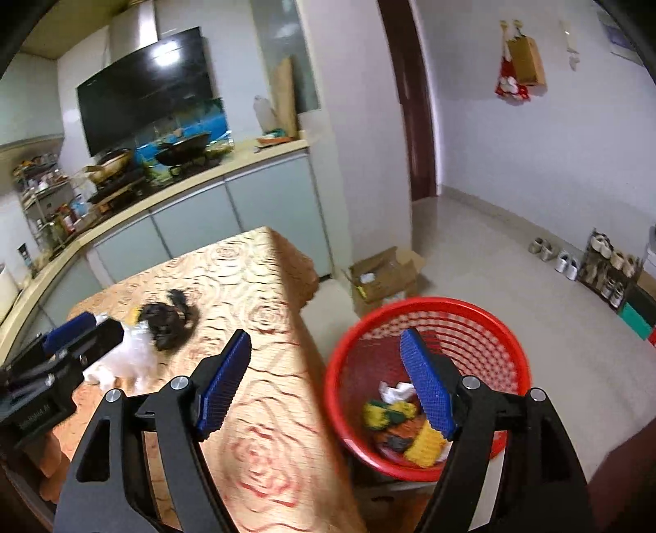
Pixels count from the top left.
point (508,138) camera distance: 1.266 m
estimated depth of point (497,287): 1.116 m
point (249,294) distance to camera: 0.350 m
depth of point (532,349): 0.775 m
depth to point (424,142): 1.891 m
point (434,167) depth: 2.055 m
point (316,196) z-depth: 1.153 m
